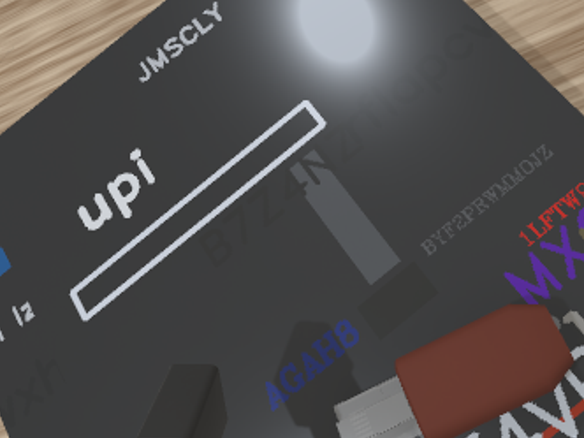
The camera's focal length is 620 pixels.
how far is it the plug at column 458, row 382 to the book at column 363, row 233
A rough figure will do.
41 mm
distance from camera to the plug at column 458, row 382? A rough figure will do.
115 mm
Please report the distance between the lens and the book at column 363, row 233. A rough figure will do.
142 mm
